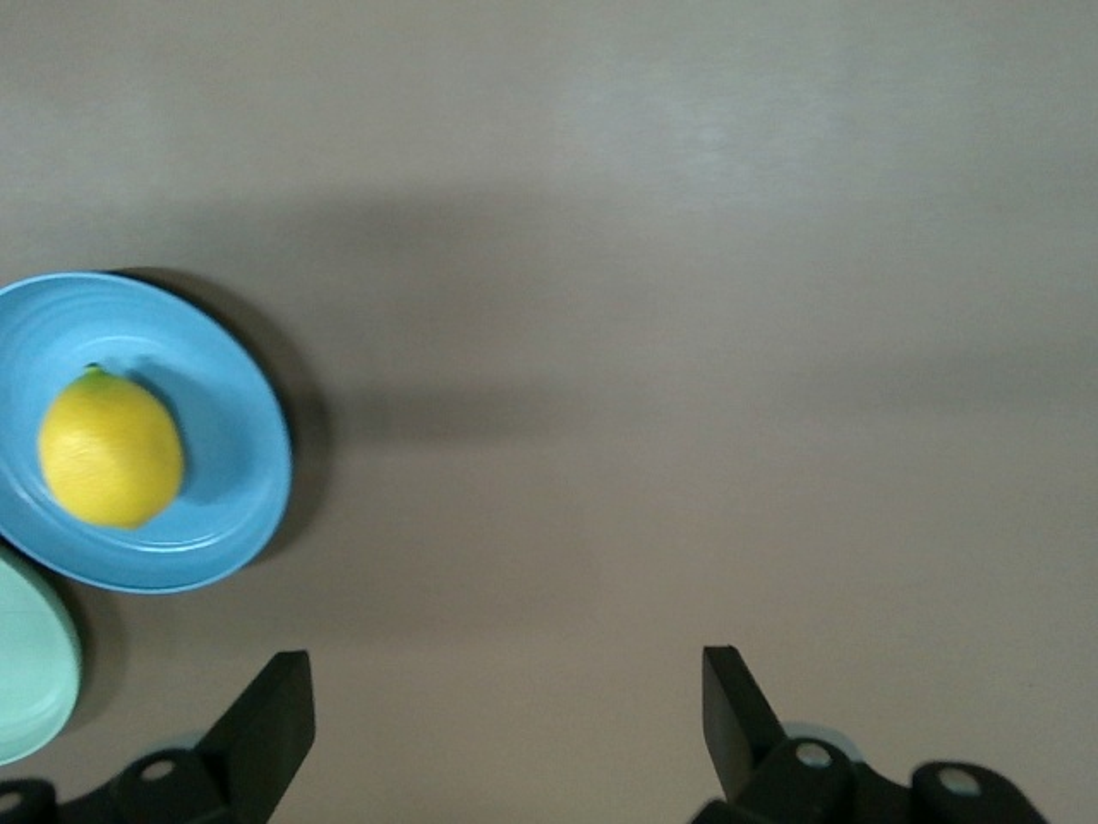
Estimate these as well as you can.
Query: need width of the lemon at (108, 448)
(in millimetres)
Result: about 78 mm
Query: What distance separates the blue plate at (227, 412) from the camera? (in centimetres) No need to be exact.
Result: about 38 cm
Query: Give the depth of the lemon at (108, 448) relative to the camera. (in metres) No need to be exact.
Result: about 0.34 m
